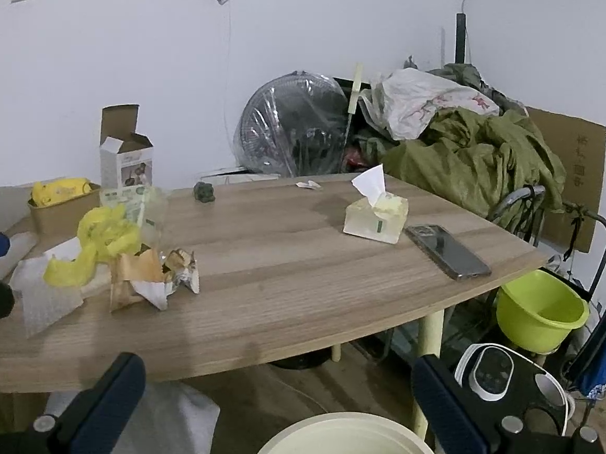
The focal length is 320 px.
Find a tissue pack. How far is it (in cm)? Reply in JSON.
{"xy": [380, 222], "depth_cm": 47.7}
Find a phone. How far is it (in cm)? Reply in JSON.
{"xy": [435, 240], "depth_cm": 47.2}
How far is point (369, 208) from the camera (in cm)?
48.1
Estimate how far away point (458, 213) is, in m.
0.62
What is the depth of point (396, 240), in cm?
47.6
